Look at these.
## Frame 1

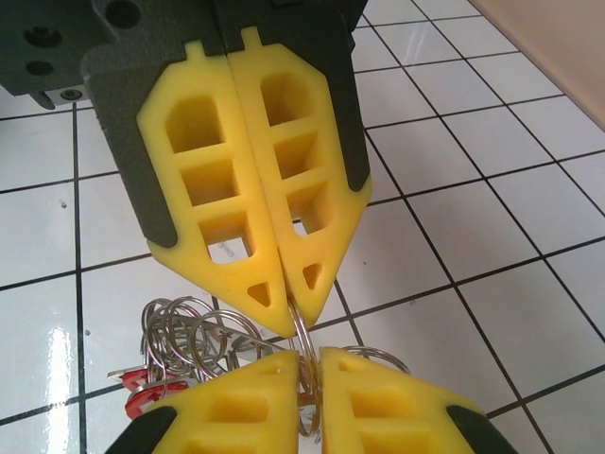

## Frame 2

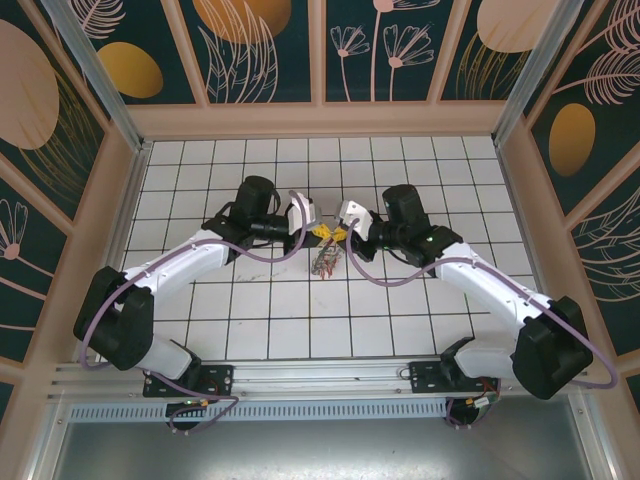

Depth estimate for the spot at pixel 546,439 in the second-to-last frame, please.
10.4 inches
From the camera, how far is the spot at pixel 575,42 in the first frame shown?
19.9 inches
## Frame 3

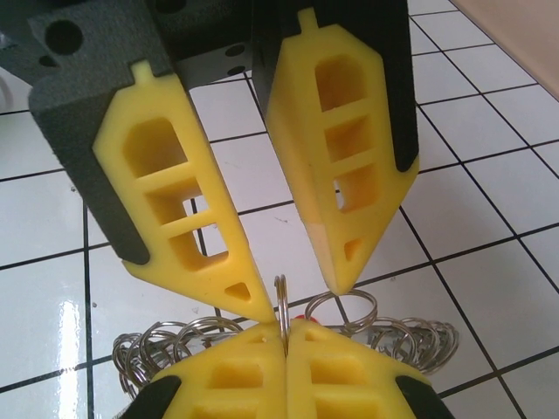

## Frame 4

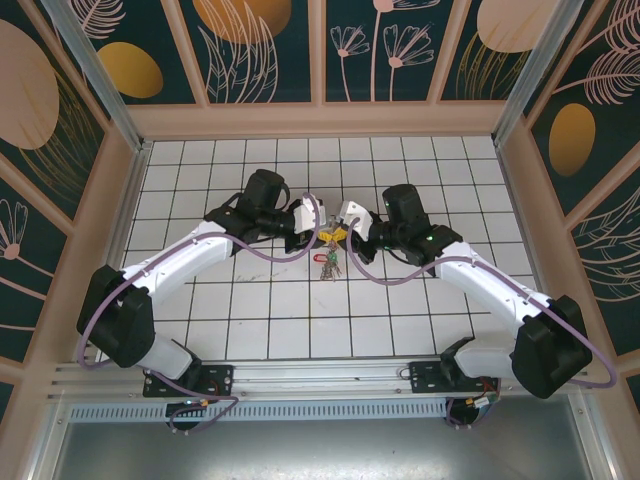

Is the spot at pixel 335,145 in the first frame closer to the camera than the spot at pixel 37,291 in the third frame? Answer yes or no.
yes
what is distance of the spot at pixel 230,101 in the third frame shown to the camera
16.6 inches
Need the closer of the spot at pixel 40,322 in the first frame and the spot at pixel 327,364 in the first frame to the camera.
the spot at pixel 327,364 in the first frame
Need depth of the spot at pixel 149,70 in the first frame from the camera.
2.8 inches
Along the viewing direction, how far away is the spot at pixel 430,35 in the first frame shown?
21.5 inches
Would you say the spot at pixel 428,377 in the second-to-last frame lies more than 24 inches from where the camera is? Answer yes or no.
no
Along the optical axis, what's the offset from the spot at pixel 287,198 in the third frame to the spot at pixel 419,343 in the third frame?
-3.6 inches
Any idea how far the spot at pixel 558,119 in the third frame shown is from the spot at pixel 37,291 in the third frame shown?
24.2 inches
